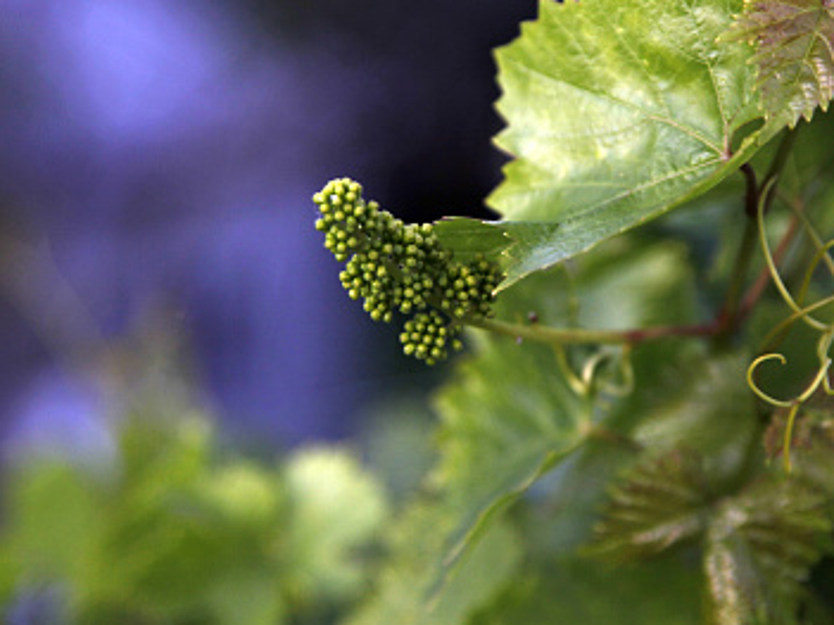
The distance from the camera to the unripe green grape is 10.8 in.
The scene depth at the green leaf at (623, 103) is 11.9 in.
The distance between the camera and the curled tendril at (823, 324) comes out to 11.8 in.
